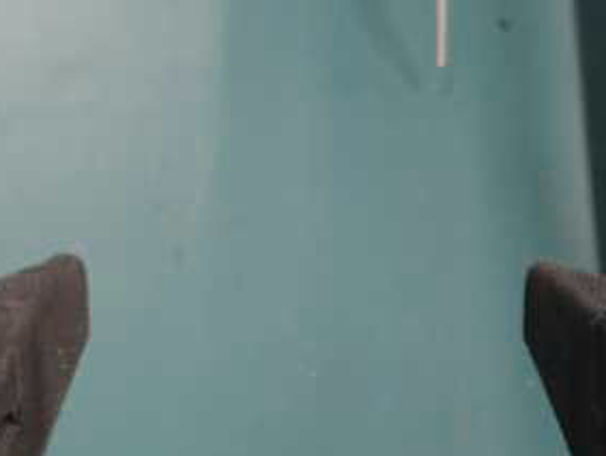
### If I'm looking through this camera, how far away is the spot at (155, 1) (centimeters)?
Its depth is about 36.9 cm.

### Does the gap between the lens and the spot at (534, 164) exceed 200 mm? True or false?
True

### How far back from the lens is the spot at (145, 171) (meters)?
About 0.336 m.

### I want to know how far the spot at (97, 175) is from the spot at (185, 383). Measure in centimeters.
Roughly 6.1 cm.

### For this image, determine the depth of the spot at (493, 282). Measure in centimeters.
About 32.7 cm from the camera.

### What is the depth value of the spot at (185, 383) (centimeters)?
Around 30.3 cm.

